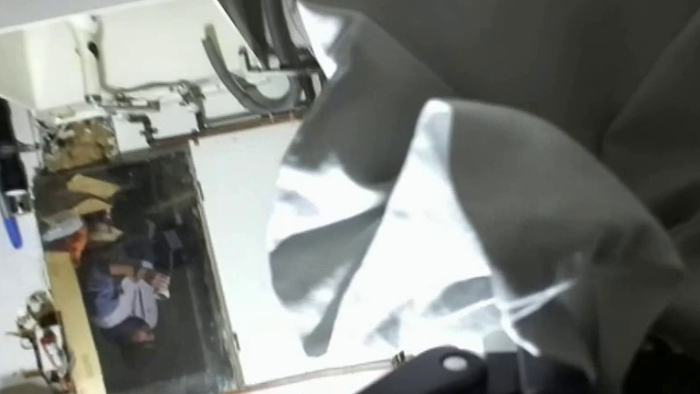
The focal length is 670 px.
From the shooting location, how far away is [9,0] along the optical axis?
141.9 cm

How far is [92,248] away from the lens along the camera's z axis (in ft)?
6.143

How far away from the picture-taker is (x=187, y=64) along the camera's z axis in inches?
72.03

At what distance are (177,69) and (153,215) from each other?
390 millimetres

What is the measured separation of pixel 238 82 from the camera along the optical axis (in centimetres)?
186.2

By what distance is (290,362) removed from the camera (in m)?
1.756

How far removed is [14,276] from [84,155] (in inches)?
14.21

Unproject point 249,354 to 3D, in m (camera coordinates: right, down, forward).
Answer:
(-0.258, 0.410, 1.772)

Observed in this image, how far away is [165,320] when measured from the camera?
1.818m

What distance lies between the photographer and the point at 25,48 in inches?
69.03

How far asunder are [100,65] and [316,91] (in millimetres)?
542

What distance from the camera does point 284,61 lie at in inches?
73.38

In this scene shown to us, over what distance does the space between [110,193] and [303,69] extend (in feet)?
2.022

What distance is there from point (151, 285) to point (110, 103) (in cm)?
48.6

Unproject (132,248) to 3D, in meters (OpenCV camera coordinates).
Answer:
(-0.570, 0.138, 1.864)

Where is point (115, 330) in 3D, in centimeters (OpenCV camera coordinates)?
(-60.2, 35.0, 182.4)

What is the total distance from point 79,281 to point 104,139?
0.387 m

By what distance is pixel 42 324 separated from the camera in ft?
6.053
